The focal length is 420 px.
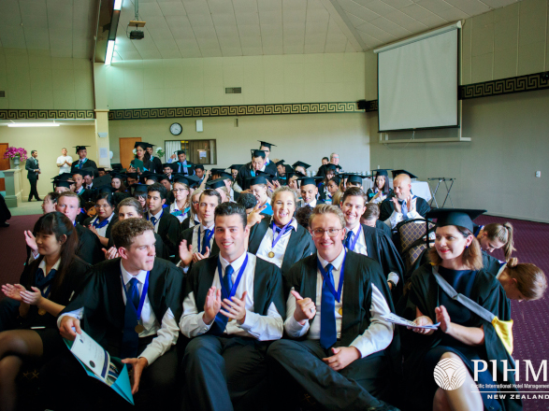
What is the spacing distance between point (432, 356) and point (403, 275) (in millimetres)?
1353

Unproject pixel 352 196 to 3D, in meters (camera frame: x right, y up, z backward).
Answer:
(0.63, 0.07, -3.45)

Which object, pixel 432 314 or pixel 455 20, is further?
pixel 455 20

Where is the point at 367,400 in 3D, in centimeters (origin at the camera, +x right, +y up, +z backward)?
(42, -89, -194)

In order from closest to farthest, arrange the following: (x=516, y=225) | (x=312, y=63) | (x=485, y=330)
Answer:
(x=485, y=330) < (x=516, y=225) < (x=312, y=63)

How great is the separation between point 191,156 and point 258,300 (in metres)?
12.3

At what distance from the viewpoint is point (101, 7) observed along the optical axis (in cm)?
1066

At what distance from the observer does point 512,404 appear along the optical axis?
2.03 m

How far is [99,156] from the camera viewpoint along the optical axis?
13440 millimetres

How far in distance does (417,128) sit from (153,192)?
9.16 m

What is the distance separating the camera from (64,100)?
13.7m

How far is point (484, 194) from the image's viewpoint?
34.7 ft

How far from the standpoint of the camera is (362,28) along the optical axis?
12.4 metres

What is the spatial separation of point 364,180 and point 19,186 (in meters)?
11.9

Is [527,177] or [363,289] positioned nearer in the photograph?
[363,289]

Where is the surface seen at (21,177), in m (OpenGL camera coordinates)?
(-9.14, 1.03, -15.16)

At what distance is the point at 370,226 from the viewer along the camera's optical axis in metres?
3.65

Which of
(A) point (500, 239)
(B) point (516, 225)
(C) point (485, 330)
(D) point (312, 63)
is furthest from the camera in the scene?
(D) point (312, 63)

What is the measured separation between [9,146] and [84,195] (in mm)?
9974

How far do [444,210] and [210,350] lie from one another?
1518mm

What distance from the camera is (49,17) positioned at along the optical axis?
11.8 metres

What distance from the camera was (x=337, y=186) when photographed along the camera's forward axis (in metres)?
6.93

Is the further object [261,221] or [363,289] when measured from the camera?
[261,221]
